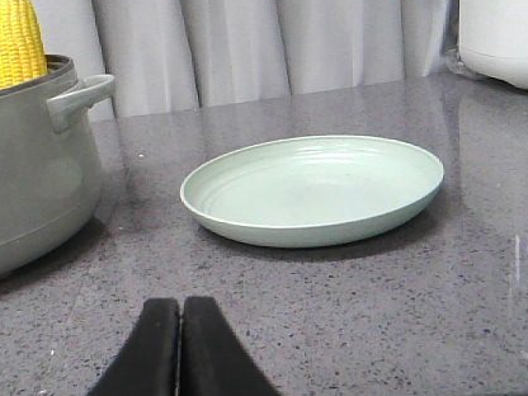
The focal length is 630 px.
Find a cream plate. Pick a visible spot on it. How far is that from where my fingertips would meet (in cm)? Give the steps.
Where the fingertips would meet: pixel (182, 343), depth ~ 12.0 cm
Cream plate: pixel (324, 191), depth ~ 51.3 cm
Ahead = object depth - fingertip depth = 51.3 - 12.0 = 39.3 cm
Right of the fingertips ~ 11.6 cm
Down from the fingertips ~ -2.7 cm
Total distance = sqrt(ahead**2 + right**2 + down**2) = sqrt(39.3**2 + 11.6**2 + (-2.7)**2) = 41.1 cm
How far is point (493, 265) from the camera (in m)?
0.379
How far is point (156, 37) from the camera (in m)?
0.874
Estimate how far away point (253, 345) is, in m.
0.339
